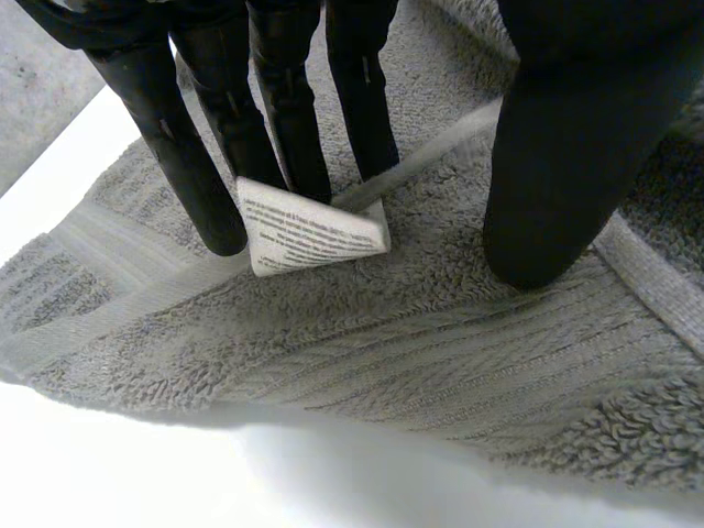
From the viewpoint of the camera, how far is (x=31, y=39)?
0.58m

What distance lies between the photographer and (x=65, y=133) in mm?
575

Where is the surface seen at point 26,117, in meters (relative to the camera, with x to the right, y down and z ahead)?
(-0.429, -0.198, 0.563)

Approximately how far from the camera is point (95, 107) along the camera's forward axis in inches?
22.79

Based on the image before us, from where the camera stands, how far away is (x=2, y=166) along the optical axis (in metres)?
0.54

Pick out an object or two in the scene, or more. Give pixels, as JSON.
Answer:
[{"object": "white care label", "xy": [315, 233]}, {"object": "towel", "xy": [441, 364]}]

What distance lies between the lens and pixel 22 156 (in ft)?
1.82

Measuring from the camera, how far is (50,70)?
1.942 feet

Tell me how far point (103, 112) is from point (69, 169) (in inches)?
5.34

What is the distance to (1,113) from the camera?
1.774 ft

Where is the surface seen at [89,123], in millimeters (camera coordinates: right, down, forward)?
(-325, -178, 528)

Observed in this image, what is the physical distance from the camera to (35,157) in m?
0.57
